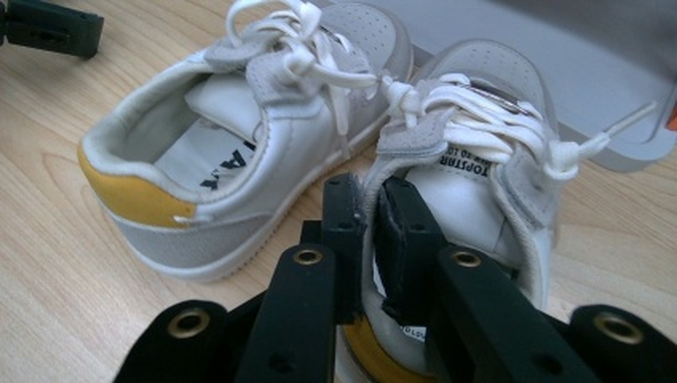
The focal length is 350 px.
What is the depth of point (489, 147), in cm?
8.8
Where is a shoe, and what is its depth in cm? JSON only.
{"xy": [208, 150], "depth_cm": 15.1}
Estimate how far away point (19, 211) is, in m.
0.162
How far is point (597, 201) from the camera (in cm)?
16.9
